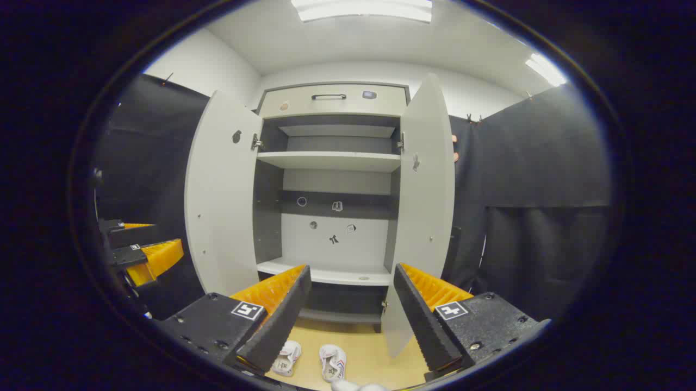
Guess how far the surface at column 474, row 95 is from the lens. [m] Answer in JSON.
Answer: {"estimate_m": 1.009}
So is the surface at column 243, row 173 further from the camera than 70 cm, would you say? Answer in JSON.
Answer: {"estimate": false}
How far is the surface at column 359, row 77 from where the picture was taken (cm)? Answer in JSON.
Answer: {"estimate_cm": 112.7}
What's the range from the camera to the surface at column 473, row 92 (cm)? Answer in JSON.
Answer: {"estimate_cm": 101.0}
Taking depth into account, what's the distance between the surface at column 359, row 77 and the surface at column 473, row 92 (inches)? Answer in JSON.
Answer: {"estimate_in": 44.3}
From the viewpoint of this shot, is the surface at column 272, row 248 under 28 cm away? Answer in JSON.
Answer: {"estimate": false}
